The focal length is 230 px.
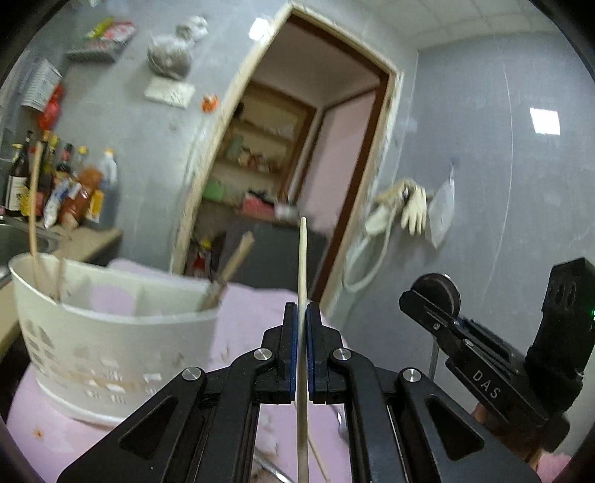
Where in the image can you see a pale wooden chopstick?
(303, 260)

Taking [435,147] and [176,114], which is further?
[435,147]

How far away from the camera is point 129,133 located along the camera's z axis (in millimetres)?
530

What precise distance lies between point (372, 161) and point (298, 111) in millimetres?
1445

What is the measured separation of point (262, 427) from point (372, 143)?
1.173 metres

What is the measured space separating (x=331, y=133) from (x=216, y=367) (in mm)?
1919

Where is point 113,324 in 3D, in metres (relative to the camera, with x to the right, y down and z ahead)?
(-0.107, 0.043, 0.095)

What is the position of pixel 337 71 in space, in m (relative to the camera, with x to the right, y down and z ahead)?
(0.345, -1.589, 1.535)

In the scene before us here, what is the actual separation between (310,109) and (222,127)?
1645 mm

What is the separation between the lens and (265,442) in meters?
0.163

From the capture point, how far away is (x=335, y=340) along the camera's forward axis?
0.293 ft

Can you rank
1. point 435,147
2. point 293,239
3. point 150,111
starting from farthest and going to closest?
point 293,239 > point 435,147 > point 150,111

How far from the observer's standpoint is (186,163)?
661 mm

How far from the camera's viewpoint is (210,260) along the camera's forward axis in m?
1.767

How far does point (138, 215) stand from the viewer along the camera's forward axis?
62.7 cm

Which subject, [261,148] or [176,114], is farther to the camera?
[261,148]

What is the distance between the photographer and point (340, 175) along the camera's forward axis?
151.2 cm

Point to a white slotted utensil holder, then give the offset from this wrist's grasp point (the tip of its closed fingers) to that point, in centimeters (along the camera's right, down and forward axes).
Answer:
[111, 334], offset (-11.1, 1.5, -3.6)

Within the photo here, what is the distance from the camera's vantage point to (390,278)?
3.089 feet
